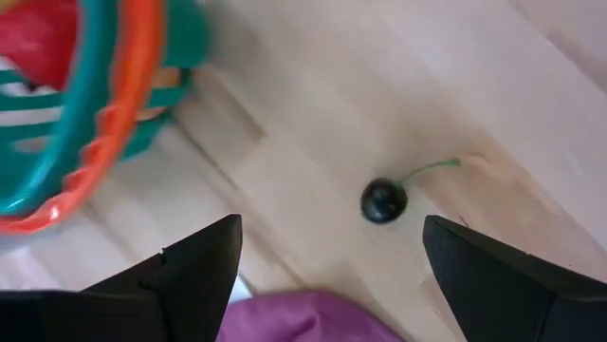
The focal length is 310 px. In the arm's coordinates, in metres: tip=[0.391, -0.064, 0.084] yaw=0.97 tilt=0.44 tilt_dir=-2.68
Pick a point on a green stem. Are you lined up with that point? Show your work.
Green stem: at (431, 168)
Where the gripper would land: (373, 190)
Offset right in the image ~ 0.030 m
Offset up in the image ~ 0.012 m
Image right, in the arm's axes = (cos(yaw), sin(yaw)) = (cos(0.97), sin(0.97)) = (0.565, 0.825)
Image up, in the arm's axes = (-sin(yaw), cos(yaw)) = (-0.825, 0.565)
Move = offset right * image right + offset up * image up = 0.030 * (0.565, 0.825) + 0.012 * (-0.825, 0.565) = (0.007, 0.032) m
Target = tip + move = (0.391, -0.064) + (0.007, 0.032) = (0.398, -0.032) m
Length of the move = sqrt(0.007**2 + 0.032**2) = 0.033 m
Lined up (within 0.02 m)? 0.033 >= 0.02, so no
